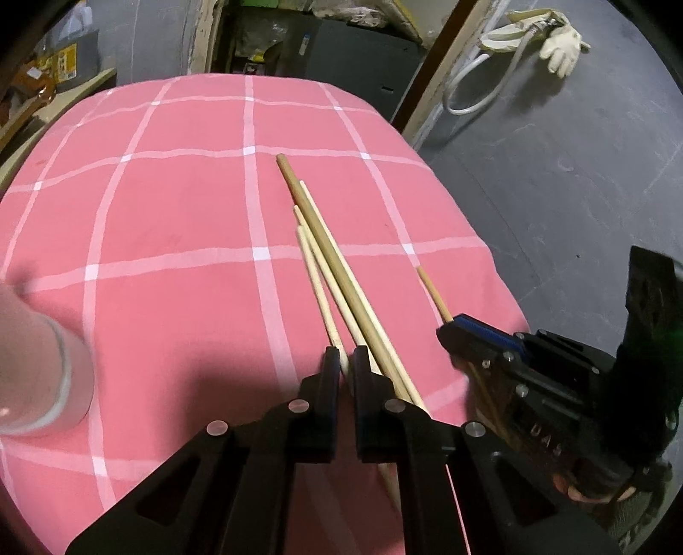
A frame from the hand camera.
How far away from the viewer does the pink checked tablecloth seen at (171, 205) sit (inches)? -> about 5 inches
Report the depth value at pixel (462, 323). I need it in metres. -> about 0.15 metres
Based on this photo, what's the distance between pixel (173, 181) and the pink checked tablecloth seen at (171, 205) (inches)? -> about 1 inch
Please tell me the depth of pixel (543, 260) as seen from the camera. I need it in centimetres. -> about 55 centimetres
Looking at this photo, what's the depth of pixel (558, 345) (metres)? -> about 0.13 metres
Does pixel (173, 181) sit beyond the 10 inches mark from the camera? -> no
